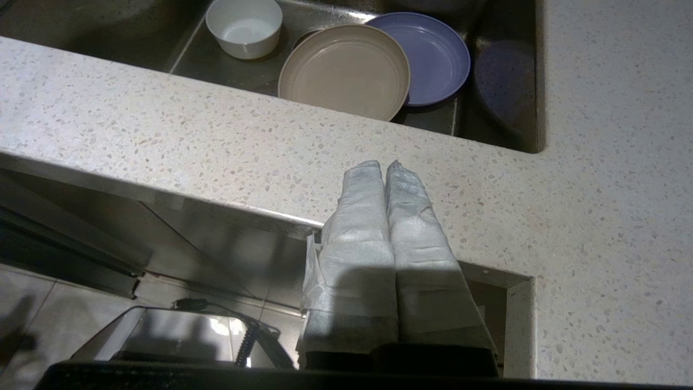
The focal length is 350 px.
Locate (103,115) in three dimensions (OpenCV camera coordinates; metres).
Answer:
(-0.193, -0.065, 0.272)

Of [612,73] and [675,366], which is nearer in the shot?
[675,366]

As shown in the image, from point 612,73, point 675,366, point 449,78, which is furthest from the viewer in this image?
point 449,78

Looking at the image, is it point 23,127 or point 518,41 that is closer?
point 23,127

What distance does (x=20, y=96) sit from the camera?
27.4cm

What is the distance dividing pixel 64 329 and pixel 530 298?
128.6cm

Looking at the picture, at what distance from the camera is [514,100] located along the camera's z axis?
37.4 centimetres

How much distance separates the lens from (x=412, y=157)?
27.4 cm

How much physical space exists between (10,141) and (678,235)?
51.2cm

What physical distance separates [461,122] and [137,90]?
438 mm

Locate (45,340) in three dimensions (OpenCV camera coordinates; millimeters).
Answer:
(-884, 415, 1008)

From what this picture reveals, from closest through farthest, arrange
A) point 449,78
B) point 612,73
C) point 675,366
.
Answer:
1. point 675,366
2. point 612,73
3. point 449,78

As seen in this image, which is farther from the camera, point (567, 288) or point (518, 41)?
point (518, 41)

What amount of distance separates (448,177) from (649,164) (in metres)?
0.18

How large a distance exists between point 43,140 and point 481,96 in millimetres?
486

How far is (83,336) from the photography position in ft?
3.33

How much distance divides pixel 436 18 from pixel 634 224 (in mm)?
503

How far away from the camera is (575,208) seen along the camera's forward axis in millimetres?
269

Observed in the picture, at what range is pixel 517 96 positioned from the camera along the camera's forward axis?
36.7 centimetres

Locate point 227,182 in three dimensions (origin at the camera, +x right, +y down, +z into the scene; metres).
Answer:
(-0.089, -0.011, 0.256)

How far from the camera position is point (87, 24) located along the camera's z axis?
1.404ft

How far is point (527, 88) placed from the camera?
13.68 inches

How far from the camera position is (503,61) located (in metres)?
0.43
